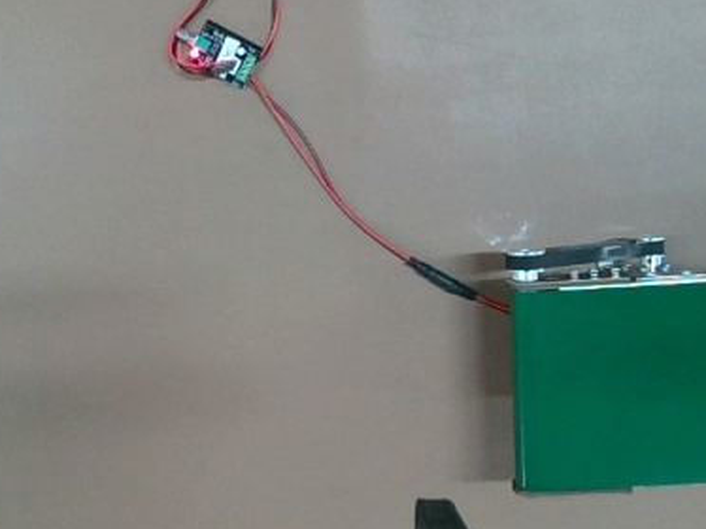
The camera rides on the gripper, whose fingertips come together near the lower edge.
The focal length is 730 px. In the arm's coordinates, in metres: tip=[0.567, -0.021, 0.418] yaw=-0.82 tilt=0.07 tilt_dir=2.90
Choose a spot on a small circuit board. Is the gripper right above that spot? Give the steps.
Small circuit board: at (219, 50)
Where the gripper would land: (269, 252)
Error right in the image ≈ -0.036 m
Error up in the image ≈ 0.158 m
Image right, in the arm's axes = (cos(yaw), sin(yaw)) = (cos(-0.82), sin(-0.82)) = (0.682, -0.731)
Image up, in the arm's axes = (-sin(yaw), cos(yaw)) = (0.731, 0.682)
Move = error right * image right + error up * image up = -0.036 * (0.682, -0.731) + 0.158 * (0.731, 0.682) = (0.091, 0.134) m
New position = tip + move = (0.567, -0.021) + (0.091, 0.134) = (0.658, 0.113) m
Distance to move = sqrt(0.091^2 + 0.134^2) = 0.162 m
Lined up (within 0.02 m)? 0.162 >= 0.02, so no
